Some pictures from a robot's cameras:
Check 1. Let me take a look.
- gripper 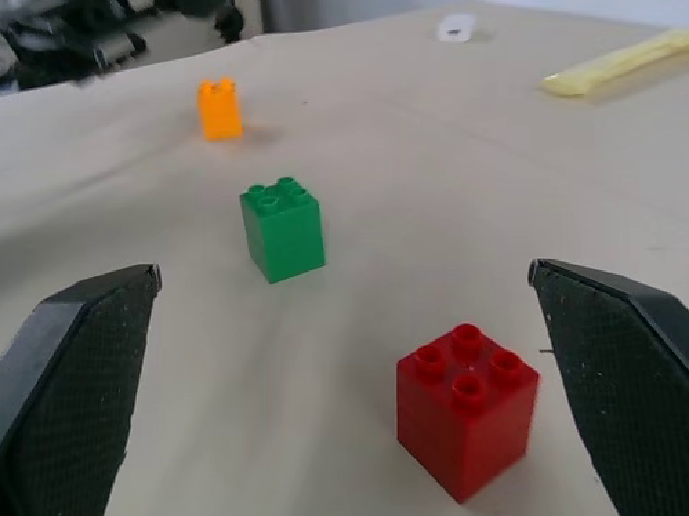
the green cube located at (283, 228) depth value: 0.260 meters
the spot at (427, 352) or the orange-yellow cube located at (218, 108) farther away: the orange-yellow cube located at (218, 108)
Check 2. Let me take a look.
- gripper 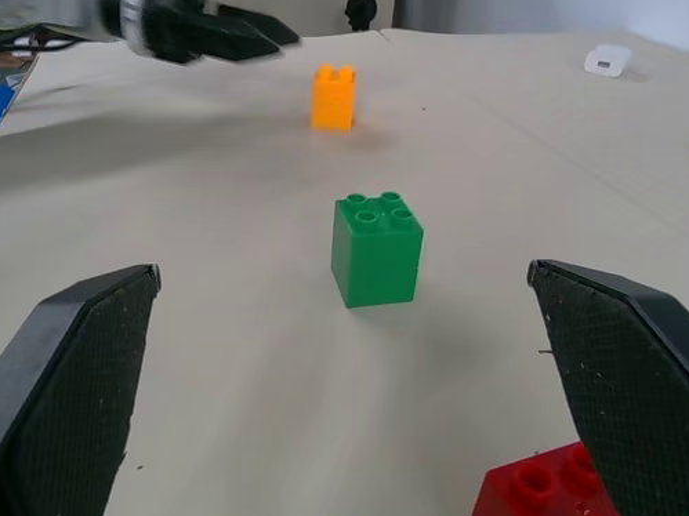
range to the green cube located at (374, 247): 0.227 meters
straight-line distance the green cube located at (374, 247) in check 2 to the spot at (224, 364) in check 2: 0.076 meters
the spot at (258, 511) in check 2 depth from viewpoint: 0.161 meters
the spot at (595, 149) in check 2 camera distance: 0.408 meters
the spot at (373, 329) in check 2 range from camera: 0.231 meters
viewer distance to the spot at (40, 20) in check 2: 0.361 meters
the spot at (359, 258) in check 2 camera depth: 0.228 meters
